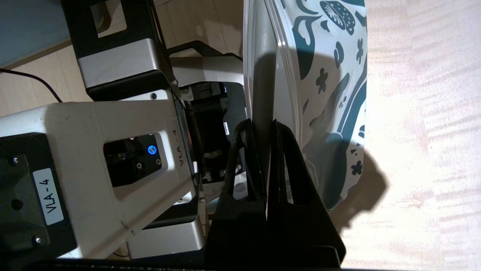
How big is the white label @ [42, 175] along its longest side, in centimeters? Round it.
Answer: 4 centimeters
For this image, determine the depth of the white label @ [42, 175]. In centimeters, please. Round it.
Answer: 17 centimeters
